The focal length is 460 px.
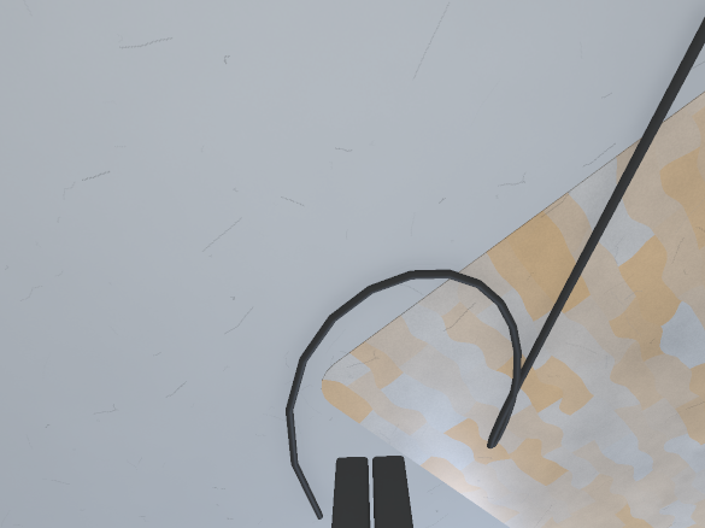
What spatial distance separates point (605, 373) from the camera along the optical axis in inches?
8.12

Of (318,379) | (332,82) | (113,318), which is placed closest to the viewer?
(332,82)

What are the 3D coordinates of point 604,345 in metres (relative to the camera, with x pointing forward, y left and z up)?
(0.197, -0.110, -0.036)

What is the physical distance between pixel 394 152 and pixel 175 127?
0.211 ft

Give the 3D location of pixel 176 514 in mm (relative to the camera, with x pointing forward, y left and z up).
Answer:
(224, 86, -122)

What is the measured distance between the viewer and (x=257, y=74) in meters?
0.126

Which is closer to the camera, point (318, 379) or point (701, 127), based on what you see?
point (701, 127)

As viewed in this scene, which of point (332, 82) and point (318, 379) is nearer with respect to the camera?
point (332, 82)

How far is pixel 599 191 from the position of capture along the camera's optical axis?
156 mm

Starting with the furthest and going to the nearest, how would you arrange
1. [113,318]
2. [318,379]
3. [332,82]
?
[318,379], [113,318], [332,82]

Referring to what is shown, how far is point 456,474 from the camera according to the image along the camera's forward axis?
234mm

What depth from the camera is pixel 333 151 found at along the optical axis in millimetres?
139

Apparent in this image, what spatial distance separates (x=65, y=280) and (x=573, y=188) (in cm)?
17.2

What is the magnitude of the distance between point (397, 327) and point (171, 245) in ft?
0.284

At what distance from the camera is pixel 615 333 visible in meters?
0.194

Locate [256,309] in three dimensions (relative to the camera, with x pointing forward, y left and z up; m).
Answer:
(0.166, 0.035, -0.016)

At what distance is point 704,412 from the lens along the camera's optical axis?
9.12 inches

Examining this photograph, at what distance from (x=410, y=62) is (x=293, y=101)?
3.5cm

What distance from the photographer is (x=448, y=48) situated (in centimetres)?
12.8

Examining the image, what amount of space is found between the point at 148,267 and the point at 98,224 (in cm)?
2.0

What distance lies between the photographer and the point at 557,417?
0.219 meters

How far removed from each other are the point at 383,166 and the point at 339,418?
0.381ft
